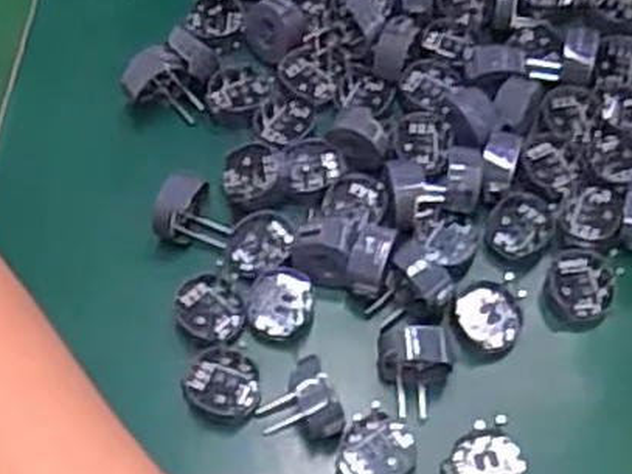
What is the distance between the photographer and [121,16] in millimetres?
472

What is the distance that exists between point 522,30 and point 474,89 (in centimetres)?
5.4

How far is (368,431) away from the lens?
1.177 ft

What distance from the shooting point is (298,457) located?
366 mm

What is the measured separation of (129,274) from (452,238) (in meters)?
0.14

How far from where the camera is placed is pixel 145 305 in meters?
0.39

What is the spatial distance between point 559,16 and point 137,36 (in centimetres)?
20.1

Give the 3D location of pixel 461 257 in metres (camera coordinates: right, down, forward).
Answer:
(0.060, 0.008, 0.395)

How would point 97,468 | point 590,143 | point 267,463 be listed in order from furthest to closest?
1. point 590,143
2. point 267,463
3. point 97,468

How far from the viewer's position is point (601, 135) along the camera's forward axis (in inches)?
16.29

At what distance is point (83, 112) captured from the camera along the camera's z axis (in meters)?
0.49

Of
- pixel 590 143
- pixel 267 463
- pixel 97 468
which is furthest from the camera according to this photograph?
pixel 590 143

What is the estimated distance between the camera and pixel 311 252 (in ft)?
1.25

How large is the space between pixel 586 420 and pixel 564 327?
3.8 centimetres

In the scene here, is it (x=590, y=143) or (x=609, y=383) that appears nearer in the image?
(x=609, y=383)

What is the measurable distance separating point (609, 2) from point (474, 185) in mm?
131

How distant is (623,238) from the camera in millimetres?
391

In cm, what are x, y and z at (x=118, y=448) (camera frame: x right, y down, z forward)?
(-6.3, 6.7, 31.5)

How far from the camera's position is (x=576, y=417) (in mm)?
366

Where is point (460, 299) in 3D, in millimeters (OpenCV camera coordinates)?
(57, 24, 383)

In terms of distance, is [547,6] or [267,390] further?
[547,6]

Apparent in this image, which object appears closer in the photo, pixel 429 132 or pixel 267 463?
pixel 267 463
